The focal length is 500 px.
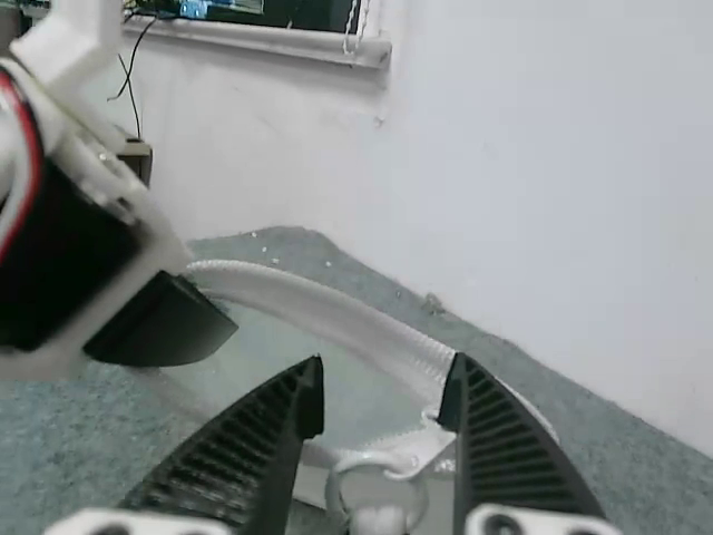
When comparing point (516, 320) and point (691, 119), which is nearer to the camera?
point (691, 119)

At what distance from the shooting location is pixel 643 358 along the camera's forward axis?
41.9 cm

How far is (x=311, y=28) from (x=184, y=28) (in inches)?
14.45

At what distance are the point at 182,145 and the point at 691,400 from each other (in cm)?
96.2

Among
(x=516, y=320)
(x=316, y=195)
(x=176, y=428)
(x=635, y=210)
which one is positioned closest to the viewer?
(x=176, y=428)

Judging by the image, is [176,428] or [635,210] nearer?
[176,428]

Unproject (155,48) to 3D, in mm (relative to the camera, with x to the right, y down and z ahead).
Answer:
(-435, -454, 1042)

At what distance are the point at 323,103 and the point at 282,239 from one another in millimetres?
192

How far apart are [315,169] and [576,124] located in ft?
1.24

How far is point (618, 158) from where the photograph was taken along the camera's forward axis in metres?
0.41

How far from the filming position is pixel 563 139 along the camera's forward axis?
0.45 meters

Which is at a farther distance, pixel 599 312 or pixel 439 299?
pixel 439 299

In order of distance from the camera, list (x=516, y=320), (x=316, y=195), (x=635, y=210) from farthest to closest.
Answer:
(x=316, y=195)
(x=516, y=320)
(x=635, y=210)

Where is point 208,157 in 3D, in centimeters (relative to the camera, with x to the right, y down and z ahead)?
(-29.7, -20.9, 95.1)

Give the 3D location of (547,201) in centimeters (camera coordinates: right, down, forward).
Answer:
(16.7, -6.2, 46.4)

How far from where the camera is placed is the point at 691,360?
15.48 inches

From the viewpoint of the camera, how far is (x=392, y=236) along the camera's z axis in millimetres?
615

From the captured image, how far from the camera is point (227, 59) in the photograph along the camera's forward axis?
843mm

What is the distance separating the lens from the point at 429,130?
0.55m

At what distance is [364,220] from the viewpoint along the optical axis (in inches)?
25.61

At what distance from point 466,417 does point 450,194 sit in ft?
1.52

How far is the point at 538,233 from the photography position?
1.555 ft

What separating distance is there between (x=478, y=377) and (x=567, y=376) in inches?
15.53
